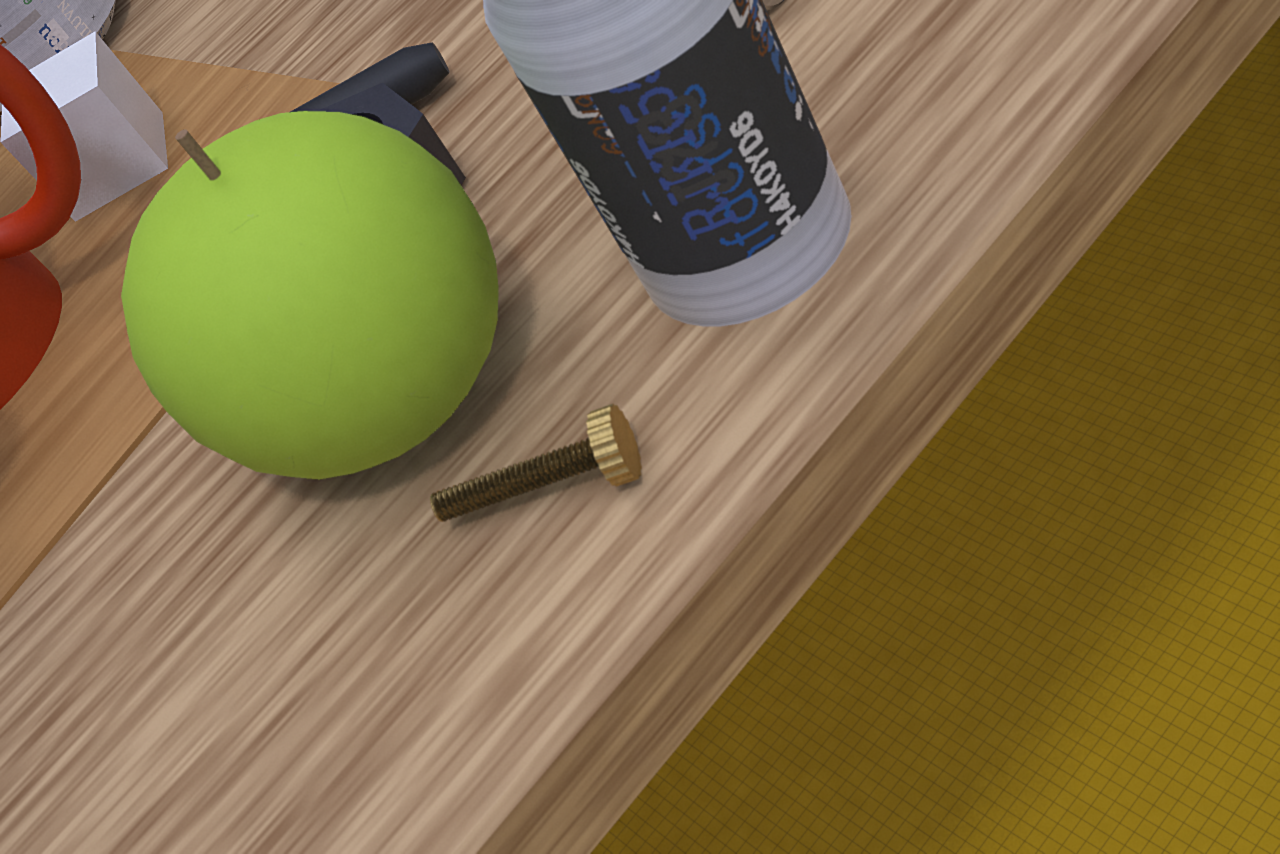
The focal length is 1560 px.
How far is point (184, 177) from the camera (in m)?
0.288
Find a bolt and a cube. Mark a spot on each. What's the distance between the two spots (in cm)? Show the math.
Bolt: at (598, 450), depth ≈ 27.7 cm
Cube: at (97, 123), depth ≈ 41.1 cm
Offset across the image ≈ 15.9 cm
Depth offset = 41.1 − 27.7 = 13.4 cm
Total distance = √(offset across the image² + depth offset²) = √(15.9² + 13.4²) = 20.8 cm
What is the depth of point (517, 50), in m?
0.259
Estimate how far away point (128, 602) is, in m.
0.323
